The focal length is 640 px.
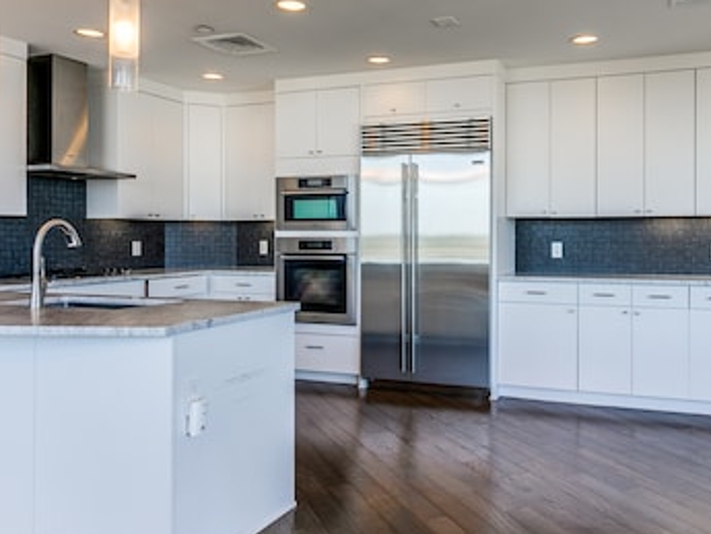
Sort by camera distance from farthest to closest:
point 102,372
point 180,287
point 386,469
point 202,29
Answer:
point 180,287, point 202,29, point 386,469, point 102,372

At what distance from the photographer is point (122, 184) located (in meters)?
5.41

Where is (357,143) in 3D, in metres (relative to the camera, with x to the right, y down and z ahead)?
(0.03, -0.99, 5.06)

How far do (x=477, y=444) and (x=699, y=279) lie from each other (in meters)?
1.91

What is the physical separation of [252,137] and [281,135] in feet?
1.87

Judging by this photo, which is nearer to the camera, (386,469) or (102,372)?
(102,372)

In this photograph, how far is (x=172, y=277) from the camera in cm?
534

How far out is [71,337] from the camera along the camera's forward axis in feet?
7.80

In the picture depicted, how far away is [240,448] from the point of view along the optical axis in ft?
8.63

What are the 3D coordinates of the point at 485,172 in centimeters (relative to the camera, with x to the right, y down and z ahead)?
(96, -70, 455)

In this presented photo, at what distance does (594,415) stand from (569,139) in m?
2.01

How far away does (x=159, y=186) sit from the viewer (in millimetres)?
5658

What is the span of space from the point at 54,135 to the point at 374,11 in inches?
99.5

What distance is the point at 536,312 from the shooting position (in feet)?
14.8

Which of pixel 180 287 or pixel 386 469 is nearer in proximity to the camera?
pixel 386 469

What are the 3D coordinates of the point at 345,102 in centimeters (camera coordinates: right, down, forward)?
(-7, -132, 508)

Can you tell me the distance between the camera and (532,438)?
3750 mm

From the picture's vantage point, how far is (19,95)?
4.57 m

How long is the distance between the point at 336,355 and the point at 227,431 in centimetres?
271

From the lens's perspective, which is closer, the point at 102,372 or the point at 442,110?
the point at 102,372

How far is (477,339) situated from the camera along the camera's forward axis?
4658 millimetres

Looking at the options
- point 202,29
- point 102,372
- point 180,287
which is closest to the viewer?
point 102,372

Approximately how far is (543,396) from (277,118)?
121 inches
